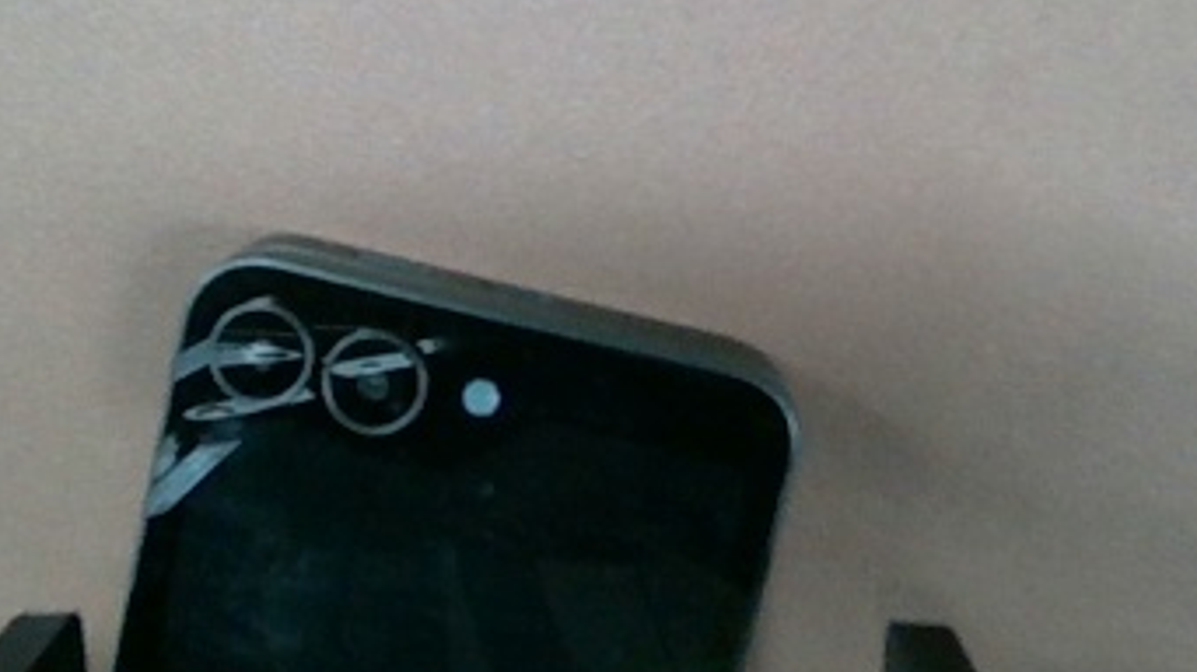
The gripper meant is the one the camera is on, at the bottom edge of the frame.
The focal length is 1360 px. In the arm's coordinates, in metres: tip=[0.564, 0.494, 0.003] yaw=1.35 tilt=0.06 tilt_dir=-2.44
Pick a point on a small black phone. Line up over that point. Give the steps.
Small black phone: pixel (435, 628)
Where the gripper would land: (497, 655)
Error right in the image ≈ -0.007 m
Error up in the image ≈ 0.007 m
Image right, in the arm's axes = (cos(yaw), sin(yaw)) = (cos(1.35), sin(1.35)) = (0.219, 0.976)
Image up, in the arm's axes = (-sin(yaw), cos(yaw)) = (-0.976, 0.219)
Move = error right · image right + error up · image up = -0.007 · (0.219, 0.976) + 0.007 · (-0.976, 0.219) = (-0.008, -0.005) m
Target = tip + move = (0.564, 0.494) + (-0.008, -0.005) = (0.556, 0.489) m
Distance to move = √((-0.008)² + (-0.005)²) = 0.009 m
Lined up to begin with (within 0.02 m)? 0.009 < 0.02, so yes
